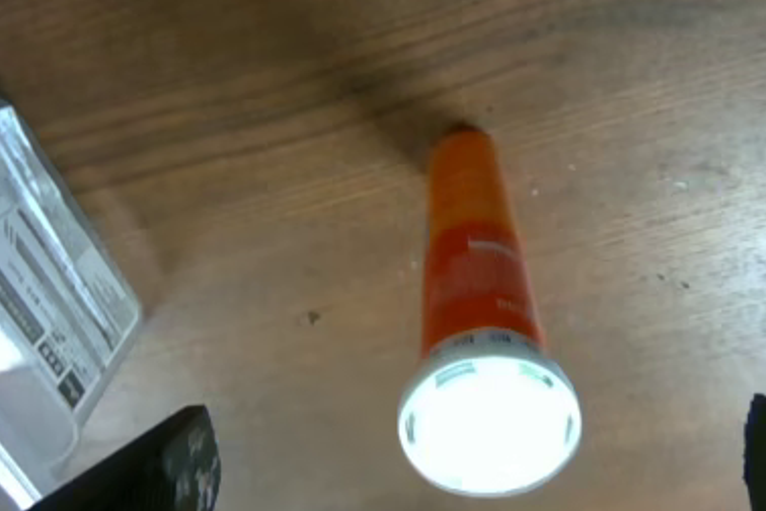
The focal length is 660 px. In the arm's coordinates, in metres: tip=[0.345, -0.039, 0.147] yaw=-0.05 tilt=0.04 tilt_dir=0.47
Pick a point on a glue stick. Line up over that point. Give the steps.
Glue stick: pixel (491, 404)
Spot straight below the gripper: (452, 348)
Error right in the image ≈ 0.008 m
Error up in the image ≈ -0.012 m
Image right, in the arm's axes = (cos(yaw), sin(yaw)) = (cos(-0.05), sin(-0.05)) = (0.999, -0.050)
Image up, in the arm's axes = (-sin(yaw), cos(yaw)) = (0.050, 0.999)
Move = error right · image right + error up · image up = 0.008 · (0.999, -0.050) + (-0.012) · (0.050, 0.999) = (0.007, -0.012) m
Target = tip + move = (0.345, -0.039) + (0.007, -0.012) = (0.352, -0.051) m
Distance to move = √(0.007² + (-0.012)²) = 0.014 m
Already lined up (within 0.02 m)? 0.014 < 0.02, so yes
